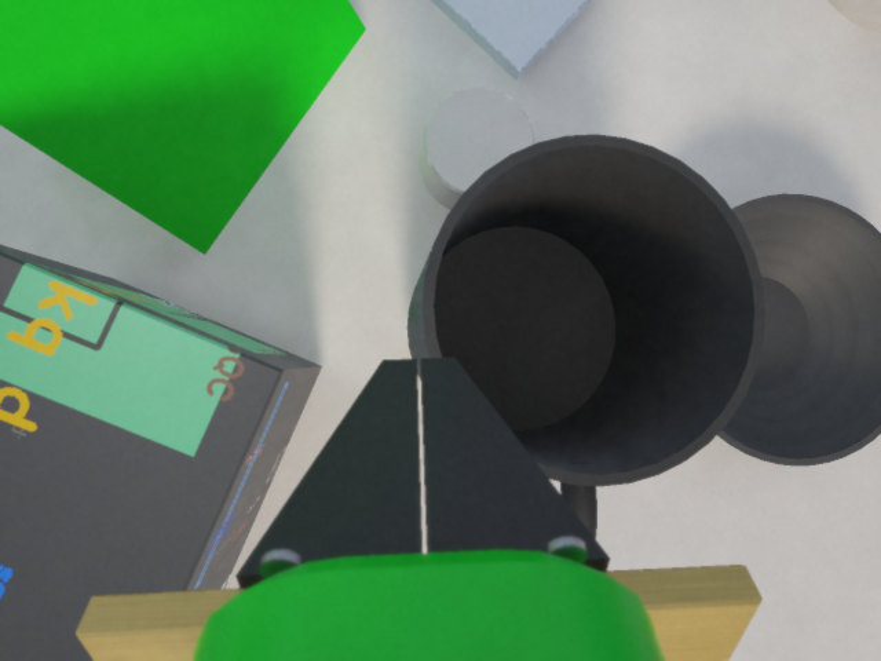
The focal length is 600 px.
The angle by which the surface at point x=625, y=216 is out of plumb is 0°.
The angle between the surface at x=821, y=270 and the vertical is 50°.
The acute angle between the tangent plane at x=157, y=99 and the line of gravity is 32°.
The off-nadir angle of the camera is 6°.
